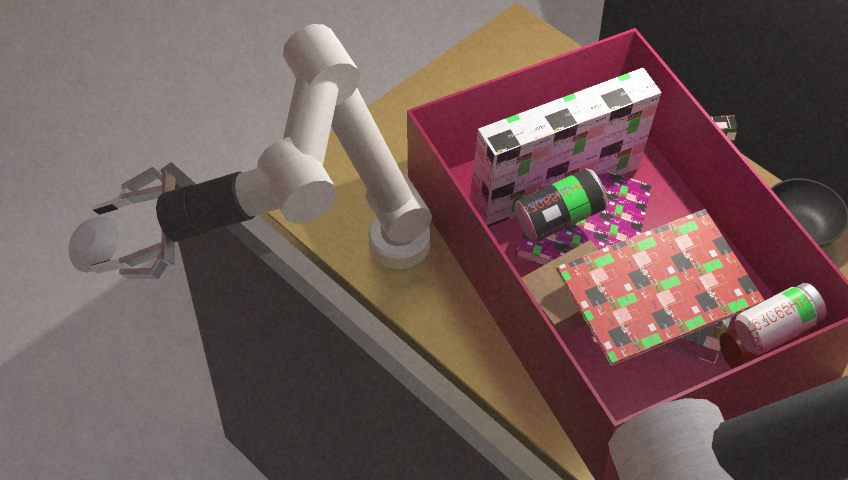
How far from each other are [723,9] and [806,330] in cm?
81.0

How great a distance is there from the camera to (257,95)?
3142 mm

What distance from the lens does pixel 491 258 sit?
74.43 inches

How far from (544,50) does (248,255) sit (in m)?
0.719

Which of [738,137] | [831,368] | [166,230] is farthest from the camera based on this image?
[738,137]

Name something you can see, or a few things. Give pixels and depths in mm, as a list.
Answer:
- book (658, 286): 1860 mm

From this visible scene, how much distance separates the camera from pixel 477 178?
6.644 feet

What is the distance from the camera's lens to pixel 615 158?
2095 mm

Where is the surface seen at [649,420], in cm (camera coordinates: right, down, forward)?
(20.0, 16.0, 119.2)

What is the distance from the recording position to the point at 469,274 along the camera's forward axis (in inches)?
79.30

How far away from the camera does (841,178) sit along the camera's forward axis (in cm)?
246.0

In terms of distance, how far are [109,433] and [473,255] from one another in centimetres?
99.5

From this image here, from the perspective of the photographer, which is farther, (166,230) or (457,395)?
(457,395)

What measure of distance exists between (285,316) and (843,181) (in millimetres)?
1127

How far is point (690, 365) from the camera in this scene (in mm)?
1930

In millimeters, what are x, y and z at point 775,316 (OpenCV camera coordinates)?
(474, 103, 1807)

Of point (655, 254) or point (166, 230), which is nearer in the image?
point (166, 230)

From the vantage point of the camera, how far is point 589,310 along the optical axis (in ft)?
6.031
